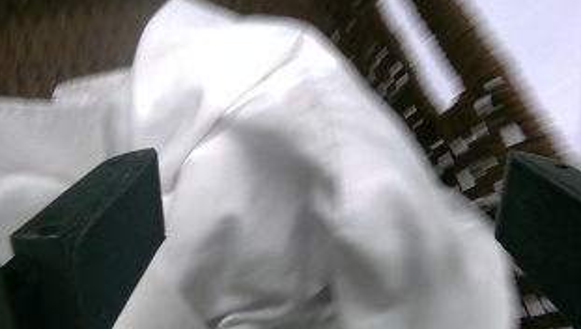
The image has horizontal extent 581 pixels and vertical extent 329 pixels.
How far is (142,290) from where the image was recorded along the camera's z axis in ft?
0.445

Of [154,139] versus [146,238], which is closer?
[146,238]

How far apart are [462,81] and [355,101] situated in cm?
4.5

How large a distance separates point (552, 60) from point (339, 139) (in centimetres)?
25.1

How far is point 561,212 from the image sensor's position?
7.9 cm

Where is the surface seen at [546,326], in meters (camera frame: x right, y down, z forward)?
(0.099, 0.063, 0.158)

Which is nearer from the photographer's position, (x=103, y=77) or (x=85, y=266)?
(x=85, y=266)

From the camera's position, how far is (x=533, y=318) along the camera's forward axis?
0.163 m

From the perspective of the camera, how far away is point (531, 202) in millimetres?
87

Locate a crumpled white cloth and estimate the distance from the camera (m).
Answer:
(251, 94), 0.151 m

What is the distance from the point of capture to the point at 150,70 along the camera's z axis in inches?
6.37

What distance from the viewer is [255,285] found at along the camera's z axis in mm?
149

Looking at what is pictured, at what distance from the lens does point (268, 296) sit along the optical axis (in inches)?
5.90

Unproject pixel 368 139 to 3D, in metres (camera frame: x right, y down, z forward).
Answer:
(0.027, -0.009, 0.142)

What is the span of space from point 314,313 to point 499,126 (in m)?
0.098

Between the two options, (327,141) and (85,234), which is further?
(327,141)

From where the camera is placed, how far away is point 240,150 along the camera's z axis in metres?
0.145

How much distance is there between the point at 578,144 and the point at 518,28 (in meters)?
0.102
